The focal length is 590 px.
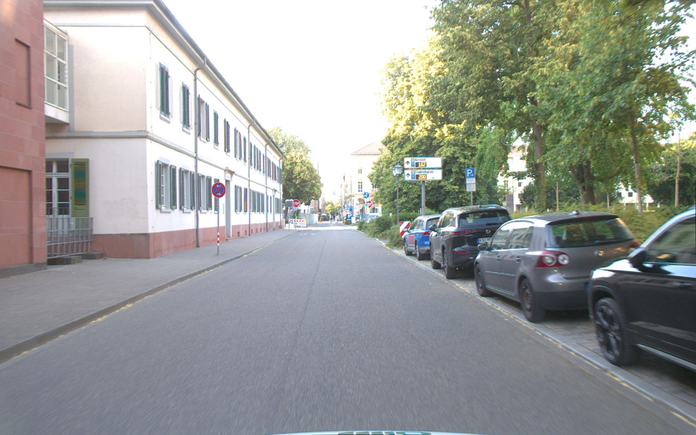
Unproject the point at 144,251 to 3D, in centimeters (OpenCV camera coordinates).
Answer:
(-705, 122, 1977)

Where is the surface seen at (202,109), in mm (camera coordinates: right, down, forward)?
(-7428, -4915, 28802)

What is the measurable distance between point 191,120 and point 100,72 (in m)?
6.28

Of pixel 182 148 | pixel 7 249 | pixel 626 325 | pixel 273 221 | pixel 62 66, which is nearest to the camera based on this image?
pixel 626 325

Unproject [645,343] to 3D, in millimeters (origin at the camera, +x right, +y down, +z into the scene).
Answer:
(2815, 1190, 5658)

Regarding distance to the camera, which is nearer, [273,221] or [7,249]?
[7,249]

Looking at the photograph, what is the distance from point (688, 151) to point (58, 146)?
4279 cm

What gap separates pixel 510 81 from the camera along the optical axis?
2087 centimetres

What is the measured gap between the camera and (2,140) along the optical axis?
13517mm

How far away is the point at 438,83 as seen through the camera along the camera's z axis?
21.9 m

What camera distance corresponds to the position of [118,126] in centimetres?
1975

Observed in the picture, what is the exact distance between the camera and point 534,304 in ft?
28.2

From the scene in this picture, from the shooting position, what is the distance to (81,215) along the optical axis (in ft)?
64.3

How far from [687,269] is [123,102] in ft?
61.3

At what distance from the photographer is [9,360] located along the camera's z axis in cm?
655

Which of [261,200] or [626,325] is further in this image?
[261,200]

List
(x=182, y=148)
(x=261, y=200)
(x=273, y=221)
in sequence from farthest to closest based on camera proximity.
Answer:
1. (x=273, y=221)
2. (x=261, y=200)
3. (x=182, y=148)

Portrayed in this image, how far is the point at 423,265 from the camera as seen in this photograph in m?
17.8

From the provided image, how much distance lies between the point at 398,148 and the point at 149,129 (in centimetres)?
4168

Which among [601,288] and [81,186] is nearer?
[601,288]

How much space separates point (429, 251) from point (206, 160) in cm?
1382

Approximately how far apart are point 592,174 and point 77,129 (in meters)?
23.7

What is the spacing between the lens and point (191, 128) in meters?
25.7
